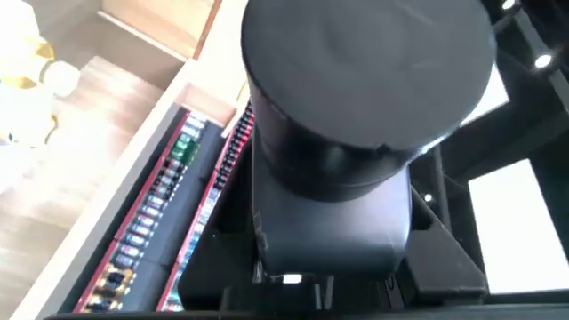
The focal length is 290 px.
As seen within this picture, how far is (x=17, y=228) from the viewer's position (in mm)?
473

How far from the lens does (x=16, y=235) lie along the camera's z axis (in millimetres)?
468

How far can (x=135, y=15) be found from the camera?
0.70 meters

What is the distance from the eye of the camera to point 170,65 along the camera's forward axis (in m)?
0.78

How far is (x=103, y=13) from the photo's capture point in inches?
27.66

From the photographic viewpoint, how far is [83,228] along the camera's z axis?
40.4 cm

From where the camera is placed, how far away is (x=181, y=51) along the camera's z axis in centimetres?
75.5

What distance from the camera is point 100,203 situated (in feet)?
1.39
